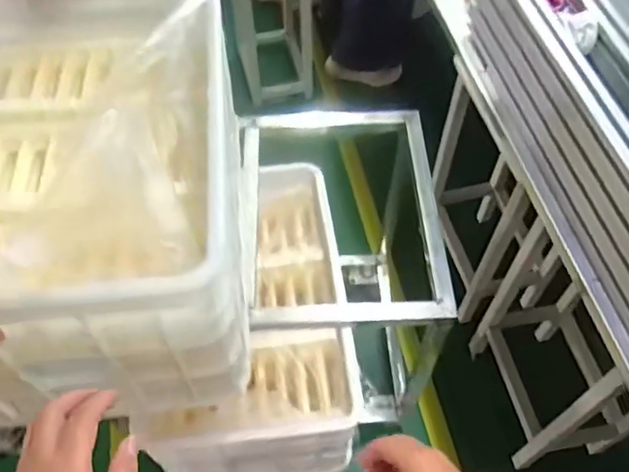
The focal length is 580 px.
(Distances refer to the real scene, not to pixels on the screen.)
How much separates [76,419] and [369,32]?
5.697 ft

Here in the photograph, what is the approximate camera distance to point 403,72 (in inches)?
73.06

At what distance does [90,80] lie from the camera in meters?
0.837

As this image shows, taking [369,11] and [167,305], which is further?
[369,11]

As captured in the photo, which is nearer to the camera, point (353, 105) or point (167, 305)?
point (167, 305)

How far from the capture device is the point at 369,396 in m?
1.280

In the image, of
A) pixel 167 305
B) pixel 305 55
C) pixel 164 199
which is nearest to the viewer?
pixel 167 305

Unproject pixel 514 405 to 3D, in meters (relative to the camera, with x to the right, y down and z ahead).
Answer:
(0.413, 0.351, 1.228)

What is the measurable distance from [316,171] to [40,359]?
27.68 inches

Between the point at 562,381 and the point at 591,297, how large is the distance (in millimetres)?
864

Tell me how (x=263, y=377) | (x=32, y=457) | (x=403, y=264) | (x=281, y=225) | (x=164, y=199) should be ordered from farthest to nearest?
(x=403, y=264) → (x=281, y=225) → (x=263, y=377) → (x=164, y=199) → (x=32, y=457)

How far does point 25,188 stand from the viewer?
0.727 m

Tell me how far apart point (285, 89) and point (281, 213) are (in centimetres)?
81.5

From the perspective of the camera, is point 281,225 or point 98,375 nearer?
point 98,375

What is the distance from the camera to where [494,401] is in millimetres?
1334

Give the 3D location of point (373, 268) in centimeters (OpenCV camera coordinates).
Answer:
(14.5, 8.0, 145.1)

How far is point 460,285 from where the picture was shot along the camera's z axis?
4.693ft

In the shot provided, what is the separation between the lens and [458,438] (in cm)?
141.1

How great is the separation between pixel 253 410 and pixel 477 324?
0.638 metres

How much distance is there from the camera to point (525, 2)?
0.719m

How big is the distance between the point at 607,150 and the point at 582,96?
69 mm

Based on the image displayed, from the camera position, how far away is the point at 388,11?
1809 millimetres

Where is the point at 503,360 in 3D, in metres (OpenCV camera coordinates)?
(0.404, 0.267, 1.267)
